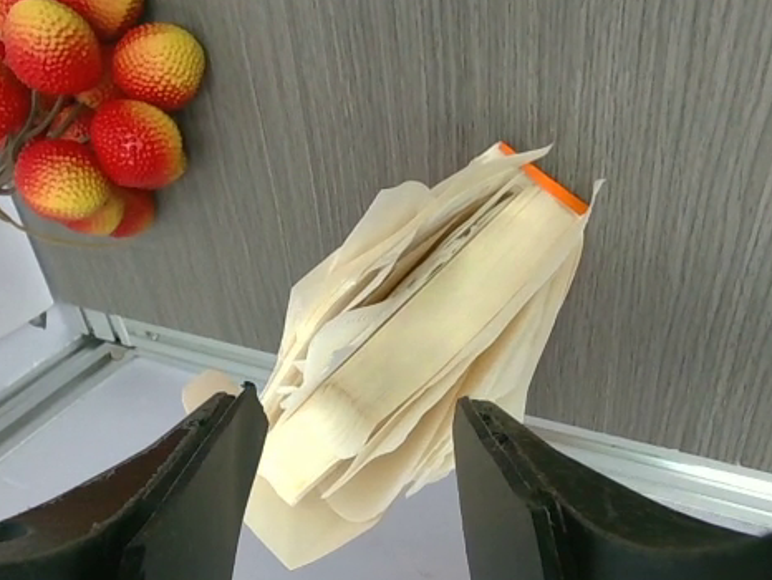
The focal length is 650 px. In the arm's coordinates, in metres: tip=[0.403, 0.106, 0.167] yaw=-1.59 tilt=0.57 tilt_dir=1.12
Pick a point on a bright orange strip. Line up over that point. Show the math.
Bright orange strip: at (554, 186)
Spot straight below the gripper: (540, 189)
Gap right in the image ≈ 0.003 m
Gap up in the image ≈ -0.002 m
Image right, in the arm's axes = (cos(yaw), sin(yaw)) = (cos(-1.59), sin(-1.59)) = (-0.019, -1.000)
Image up, in the arm's axes = (-sin(yaw), cos(yaw)) = (1.000, -0.019)
Move = gap right · image right + gap up · image up = 0.003 · (-0.019, -1.000) + (-0.002) · (1.000, -0.019) = (-0.002, -0.003) m
New position = tip + move = (0.403, 0.106) + (-0.002, -0.003) = (0.401, 0.103) m
Distance to move = √((-0.002)² + (-0.003)²) = 0.004 m
Lined up before moving (within 0.02 m)? 0.004 < 0.02, so yes
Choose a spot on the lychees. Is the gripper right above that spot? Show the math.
Lychees: at (63, 87)
Spot straight below the gripper: (540, 189)
Gap right in the image ≈ -0.193 m
Gap up in the image ≈ 0.021 m
Image right, in the arm's axes = (cos(yaw), sin(yaw)) = (cos(-1.59), sin(-1.59)) = (-0.019, -1.000)
Image up, in the arm's axes = (-sin(yaw), cos(yaw)) = (1.000, -0.019)
Move = gap right · image right + gap up · image up = -0.193 · (-0.019, -1.000) + 0.021 · (1.000, -0.019) = (0.025, 0.193) m
New position = tip + move = (0.403, 0.106) + (0.025, 0.193) = (0.428, 0.299) m
Distance to move = √(0.025² + 0.193²) = 0.195 m
Lined up (within 0.02 m)? 0.195 ≥ 0.02, so no
